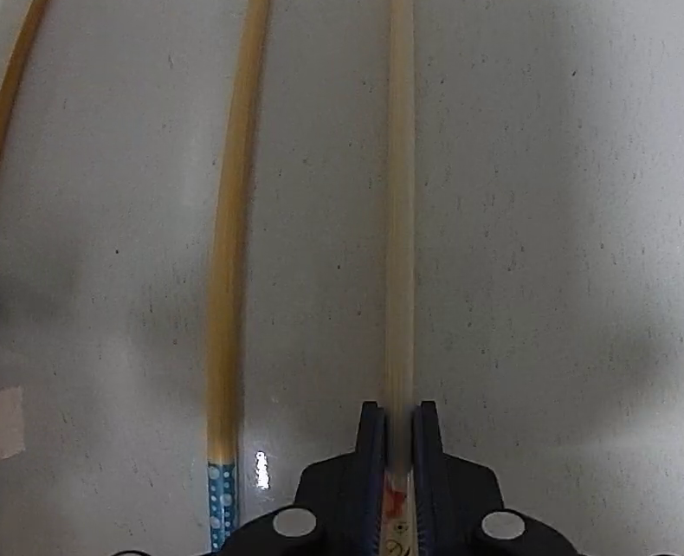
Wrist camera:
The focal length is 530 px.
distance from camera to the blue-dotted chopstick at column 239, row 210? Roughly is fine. 5 inches
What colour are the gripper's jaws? Black
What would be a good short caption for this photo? Robot gripper around a thin wooden stick
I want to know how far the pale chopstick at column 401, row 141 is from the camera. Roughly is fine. 5 inches
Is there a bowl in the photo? No, there is no bowl in view.
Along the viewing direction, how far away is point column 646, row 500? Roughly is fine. 4 inches
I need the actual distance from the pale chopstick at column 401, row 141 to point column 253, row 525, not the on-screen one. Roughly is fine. 4 inches
